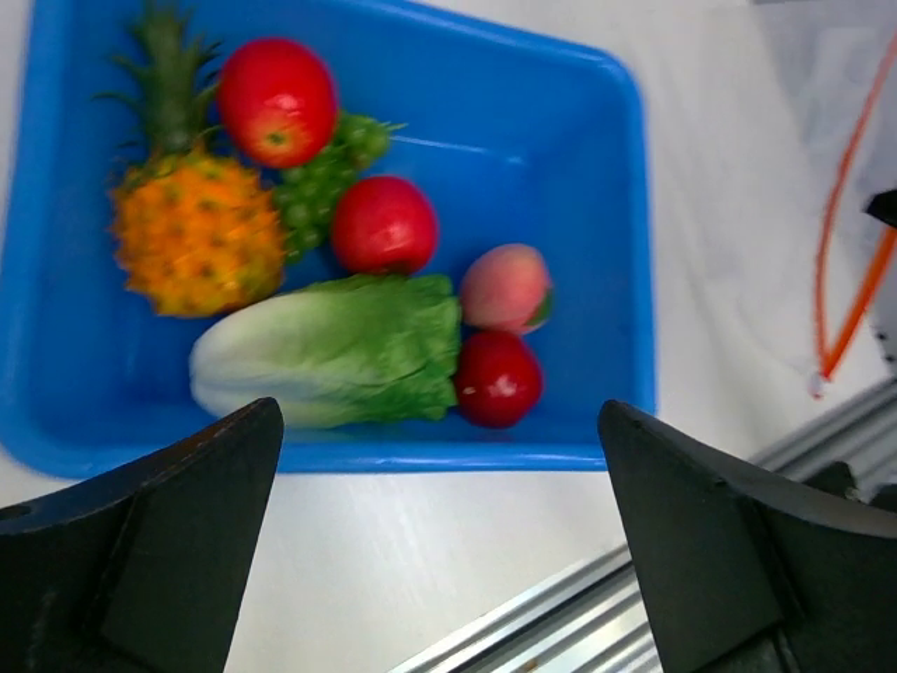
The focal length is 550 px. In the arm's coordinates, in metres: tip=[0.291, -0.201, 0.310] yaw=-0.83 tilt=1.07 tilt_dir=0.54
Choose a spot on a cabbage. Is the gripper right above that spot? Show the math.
Cabbage: at (356, 349)
Going straight down, the gripper lands at: (324, 422)
Offset right in the picture ~ 0.012 m
Offset up in the picture ~ 0.044 m
Picture right, in the arm's axes = (cos(yaw), sin(yaw)) = (cos(-0.83), sin(-0.83)) = (0.675, -0.738)
Picture up, in the arm's axes = (-sin(yaw), cos(yaw)) = (0.738, 0.675)
Move = offset right * picture right + offset up * picture up = 0.012 * (0.675, -0.738) + 0.044 * (0.738, 0.675) = (0.041, 0.021) m
New position = tip + move = (0.291, -0.201) + (0.041, 0.021) = (0.332, -0.180) m
Distance to move = sqrt(0.041**2 + 0.021**2) = 0.046 m
Lined up (within 0.02 m)? 0.046 >= 0.02, so no
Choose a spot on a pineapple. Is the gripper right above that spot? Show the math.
Pineapple: at (198, 230)
Going straight down, the gripper lands at: (324, 422)
Offset right in the picture ~ -0.084 m
Offset up in the picture ~ 0.108 m
Picture right, in the arm's axes = (cos(yaw), sin(yaw)) = (cos(-0.83), sin(-0.83)) = (0.675, -0.738)
Picture up, in the arm's axes = (-sin(yaw), cos(yaw)) = (0.738, 0.675)
Move = offset right * picture right + offset up * picture up = -0.084 * (0.675, -0.738) + 0.108 * (0.738, 0.675) = (0.023, 0.135) m
New position = tip + move = (0.291, -0.201) + (0.023, 0.135) = (0.314, -0.066) m
Distance to move = sqrt(0.023**2 + 0.135**2) = 0.137 m
Lined up (within 0.02 m)? 0.137 >= 0.02, so no
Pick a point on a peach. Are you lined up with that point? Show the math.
Peach: at (506, 286)
Going straight down, the gripper lands at: (324, 422)
Offset right in the picture ~ 0.128 m
Offset up in the picture ~ 0.104 m
Picture right, in the arm's axes = (cos(yaw), sin(yaw)) = (cos(-0.83), sin(-0.83)) = (0.675, -0.738)
Picture up, in the arm's axes = (-sin(yaw), cos(yaw)) = (0.738, 0.675)
Move = offset right * picture right + offset up * picture up = 0.128 * (0.675, -0.738) + 0.104 * (0.738, 0.675) = (0.163, -0.024) m
New position = tip + move = (0.291, -0.201) + (0.163, -0.024) = (0.454, -0.225) m
Distance to move = sqrt(0.163**2 + (-0.024)**2) = 0.165 m
Lined up (within 0.02 m)? 0.165 >= 0.02, so no
